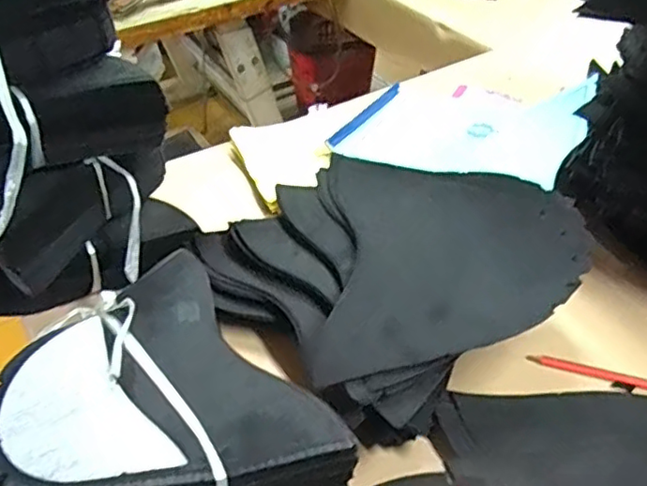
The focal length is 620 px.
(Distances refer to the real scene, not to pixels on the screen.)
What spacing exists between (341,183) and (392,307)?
0.158 metres

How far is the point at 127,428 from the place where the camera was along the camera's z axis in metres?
0.421

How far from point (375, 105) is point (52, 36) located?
17.54 inches

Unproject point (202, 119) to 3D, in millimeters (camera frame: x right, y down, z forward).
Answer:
(-383, -389, 1940)

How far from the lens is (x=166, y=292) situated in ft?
1.757

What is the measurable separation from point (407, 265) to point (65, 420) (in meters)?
0.297

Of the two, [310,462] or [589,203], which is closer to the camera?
[310,462]

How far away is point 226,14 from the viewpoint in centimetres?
121.0

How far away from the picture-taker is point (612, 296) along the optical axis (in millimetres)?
611

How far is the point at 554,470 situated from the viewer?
0.471 meters

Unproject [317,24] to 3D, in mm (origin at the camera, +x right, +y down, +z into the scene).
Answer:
(-19, -668, 1886)

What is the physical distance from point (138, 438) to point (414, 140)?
51.0cm

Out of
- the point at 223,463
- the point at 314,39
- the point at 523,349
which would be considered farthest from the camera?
the point at 314,39

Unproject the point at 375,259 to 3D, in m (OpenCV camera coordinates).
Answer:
(0.047, 0.015, 0.554)

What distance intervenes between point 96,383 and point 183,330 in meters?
0.082

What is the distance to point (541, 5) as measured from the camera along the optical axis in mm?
1219

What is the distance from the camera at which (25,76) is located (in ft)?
1.598

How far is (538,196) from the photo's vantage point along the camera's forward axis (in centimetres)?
58.1

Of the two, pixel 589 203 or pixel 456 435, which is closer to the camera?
pixel 456 435

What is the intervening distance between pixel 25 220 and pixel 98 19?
179 millimetres

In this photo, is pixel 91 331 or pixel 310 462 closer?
pixel 310 462

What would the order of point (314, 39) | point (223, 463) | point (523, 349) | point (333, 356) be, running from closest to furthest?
point (223, 463), point (333, 356), point (523, 349), point (314, 39)

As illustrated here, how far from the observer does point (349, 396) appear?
474mm
